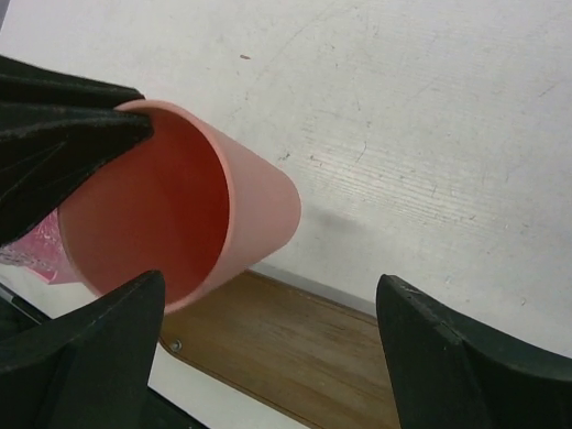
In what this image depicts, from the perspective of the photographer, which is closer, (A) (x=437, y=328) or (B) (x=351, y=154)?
(A) (x=437, y=328)

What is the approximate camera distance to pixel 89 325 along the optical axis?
0.09 metres

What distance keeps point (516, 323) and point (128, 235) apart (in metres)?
0.28

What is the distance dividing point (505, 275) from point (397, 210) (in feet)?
0.31

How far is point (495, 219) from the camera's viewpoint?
331mm

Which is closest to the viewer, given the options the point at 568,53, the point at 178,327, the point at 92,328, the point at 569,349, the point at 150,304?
the point at 92,328

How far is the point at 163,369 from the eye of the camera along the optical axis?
0.43 meters

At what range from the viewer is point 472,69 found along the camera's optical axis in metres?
0.35

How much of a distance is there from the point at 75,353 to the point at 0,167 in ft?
0.32

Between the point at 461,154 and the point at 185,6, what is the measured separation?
32.7 centimetres

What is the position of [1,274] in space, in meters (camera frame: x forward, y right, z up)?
(0.536, -0.362, -0.076)

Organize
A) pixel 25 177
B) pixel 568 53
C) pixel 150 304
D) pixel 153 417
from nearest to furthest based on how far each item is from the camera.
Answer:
1. pixel 150 304
2. pixel 25 177
3. pixel 568 53
4. pixel 153 417

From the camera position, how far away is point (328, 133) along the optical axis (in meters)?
0.39

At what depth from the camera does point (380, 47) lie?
0.38 meters

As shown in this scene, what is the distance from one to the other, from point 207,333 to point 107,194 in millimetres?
222

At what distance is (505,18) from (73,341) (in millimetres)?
382

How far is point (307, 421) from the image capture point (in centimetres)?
34.7

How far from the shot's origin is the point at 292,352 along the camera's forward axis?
355mm

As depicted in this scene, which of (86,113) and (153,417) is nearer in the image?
(86,113)

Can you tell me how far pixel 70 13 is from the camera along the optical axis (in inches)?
21.03

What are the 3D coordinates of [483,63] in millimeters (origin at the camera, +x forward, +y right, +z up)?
(347, 156, 120)

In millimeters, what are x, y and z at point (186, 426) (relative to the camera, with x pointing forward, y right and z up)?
(412, -97, -207)

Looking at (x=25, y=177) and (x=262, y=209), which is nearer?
(x=25, y=177)
